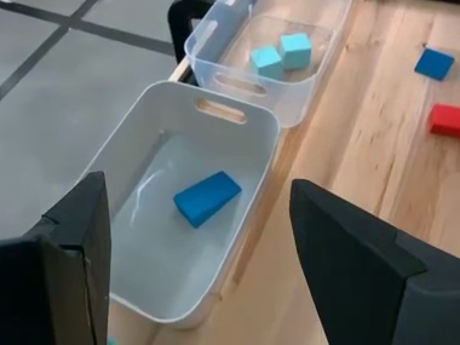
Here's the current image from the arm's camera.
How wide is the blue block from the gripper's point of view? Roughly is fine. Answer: 3cm
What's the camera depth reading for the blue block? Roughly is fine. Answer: 37cm
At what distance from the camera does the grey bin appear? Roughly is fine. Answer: 40cm
